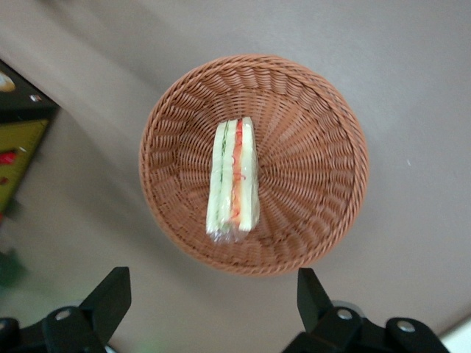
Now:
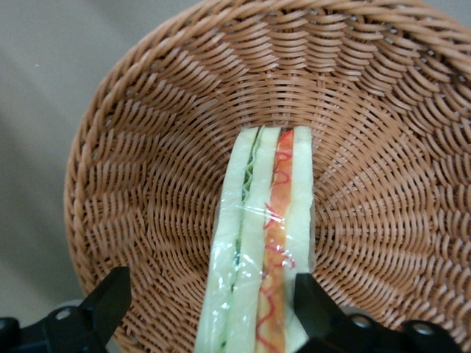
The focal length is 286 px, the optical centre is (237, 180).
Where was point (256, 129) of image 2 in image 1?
[225, 122]
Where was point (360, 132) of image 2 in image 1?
[279, 113]
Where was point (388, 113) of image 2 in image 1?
[291, 101]
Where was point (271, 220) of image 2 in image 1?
[234, 162]
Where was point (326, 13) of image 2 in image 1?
[243, 66]
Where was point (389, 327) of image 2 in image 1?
on the gripper
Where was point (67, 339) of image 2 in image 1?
on the gripper
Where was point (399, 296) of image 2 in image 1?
[320, 195]
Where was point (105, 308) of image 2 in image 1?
on the gripper
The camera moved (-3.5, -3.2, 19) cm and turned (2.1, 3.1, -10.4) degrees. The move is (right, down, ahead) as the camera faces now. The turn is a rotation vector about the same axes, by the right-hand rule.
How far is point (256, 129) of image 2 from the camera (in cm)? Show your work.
In image 1: (225, 122)
Lens distortion: small
Without the rotation = (225, 122) rotated by (-2.1, -3.1, 10.4) degrees = (219, 130)
Parallax in x = 219 − 256 = -37 px
Pixels from centre = 219 − 237 = -18 px
Depth = (focal length × move right − pixels from centre × move ahead) / parallax = (286 × (-3.5) − (-18) × 19) / (-37) = (-1001 − (-342)) / (-37) = -659 / (-37) = 17.8 cm
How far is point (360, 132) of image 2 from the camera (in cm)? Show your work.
In image 1: (279, 113)
Lens distortion: small
Without the rotation = (279, 113) rotated by (-2.1, -3.1, 10.4) degrees = (273, 132)
Parallax in x = 273 − 360 = -87 px
Pixels from centre = 273 − 237 = 36 px
Depth = (focal length × move right − pixels from centre × move ahead) / parallax = (286 × (-3.5) − 36 × 19) / (-87) = (-1001 − 684) / (-87) = -1685 / (-87) = 19.4 cm
